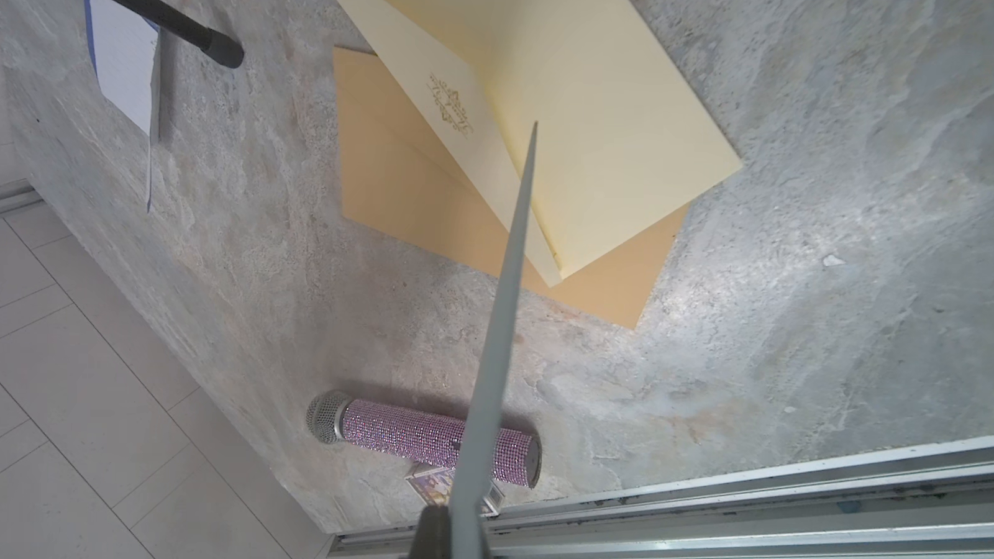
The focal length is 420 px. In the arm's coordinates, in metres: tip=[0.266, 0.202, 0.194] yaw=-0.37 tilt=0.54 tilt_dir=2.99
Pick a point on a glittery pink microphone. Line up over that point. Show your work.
Glittery pink microphone: pixel (396, 431)
Spot straight below the gripper: (617, 216)
Offset right in the picture ≈ -0.133 m
Offset up in the picture ≈ -0.207 m
Picture right, in the arm's axes = (cos(yaw), sin(yaw)) = (cos(-0.37), sin(-0.37)) = (0.932, -0.362)
Picture up, in the arm's axes = (-sin(yaw), cos(yaw)) = (0.362, 0.932)
Move = offset right × picture right + offset up × picture up = -0.133 × (0.932, -0.362) + (-0.207) × (0.362, 0.932) = (-0.199, -0.145) m
New position = tip + move = (0.266, 0.202) + (-0.199, -0.145) = (0.067, 0.057) m
Distance to move = √((-0.199)² + (-0.145)²) = 0.246 m
Lined up before moving (within 0.02 m)? 0.246 ≥ 0.02, so no
